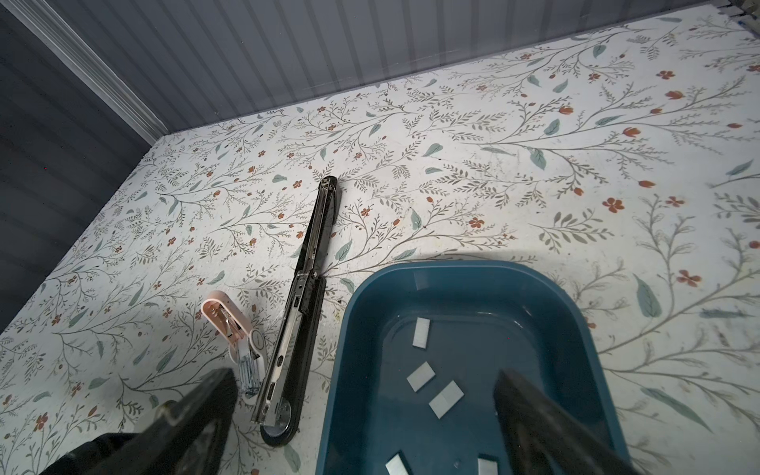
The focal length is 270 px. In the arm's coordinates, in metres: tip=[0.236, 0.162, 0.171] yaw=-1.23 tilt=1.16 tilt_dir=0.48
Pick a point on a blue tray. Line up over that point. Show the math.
Blue tray: at (505, 320)
Going straight down, the gripper lands at: (423, 424)
Error right in the image ≈ 0.081 m
Error up in the image ≈ 0.068 m
Image right, in the arm's axes = (cos(yaw), sin(yaw)) = (cos(-1.23), sin(-1.23)) = (0.334, -0.942)
Image up, in the arm's axes = (-sin(yaw), cos(yaw)) = (0.942, 0.334)
Move = error right · image right + error up · image up = 0.081 · (0.334, -0.942) + 0.068 · (0.942, 0.334) = (0.091, -0.054) m
Target = tip + move = (0.236, 0.162) + (0.091, -0.054) = (0.327, 0.108) m
Length of the move = √(0.091² + (-0.054)²) = 0.106 m
Lined up before moving (within 0.02 m)? 0.106 ≥ 0.02, so no
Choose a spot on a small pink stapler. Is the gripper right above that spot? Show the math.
Small pink stapler: at (244, 339)
Going straight down, the gripper lands at: (423, 424)
Error right in the image ≈ -0.180 m
Error up in the image ≈ 0.076 m
Image right, in the arm's axes = (cos(yaw), sin(yaw)) = (cos(-1.23), sin(-1.23)) = (0.334, -0.942)
Image up, in the arm's axes = (-sin(yaw), cos(yaw)) = (0.942, 0.334)
Move = error right · image right + error up · image up = -0.180 · (0.334, -0.942) + 0.076 · (0.942, 0.334) = (0.011, 0.195) m
Target = tip + move = (0.236, 0.162) + (0.011, 0.195) = (0.247, 0.357) m
Length of the move = √(0.011² + 0.195²) = 0.195 m
Lined up (within 0.02 m)? 0.195 ≥ 0.02, so no
